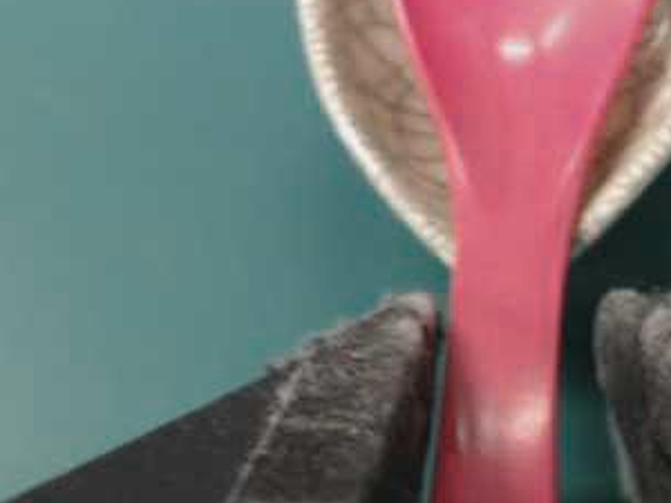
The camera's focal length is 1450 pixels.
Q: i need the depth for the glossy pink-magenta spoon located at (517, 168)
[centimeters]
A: 18.5 cm
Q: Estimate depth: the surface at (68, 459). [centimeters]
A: 19.8 cm
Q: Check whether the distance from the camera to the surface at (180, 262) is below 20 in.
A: yes
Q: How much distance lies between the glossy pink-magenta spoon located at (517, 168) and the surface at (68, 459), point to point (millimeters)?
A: 72 mm
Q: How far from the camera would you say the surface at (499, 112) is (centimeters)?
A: 19.0 cm
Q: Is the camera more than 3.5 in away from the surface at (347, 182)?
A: yes
